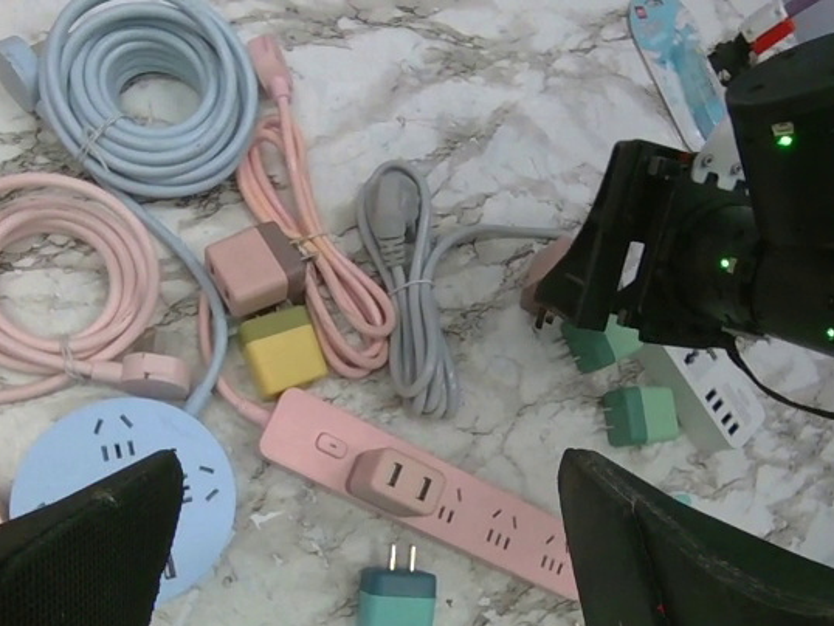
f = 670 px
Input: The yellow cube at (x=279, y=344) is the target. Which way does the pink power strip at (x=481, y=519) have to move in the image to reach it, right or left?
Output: left
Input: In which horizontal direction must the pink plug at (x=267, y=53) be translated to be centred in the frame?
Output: right
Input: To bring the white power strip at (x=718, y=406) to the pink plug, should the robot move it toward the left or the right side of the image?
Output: left
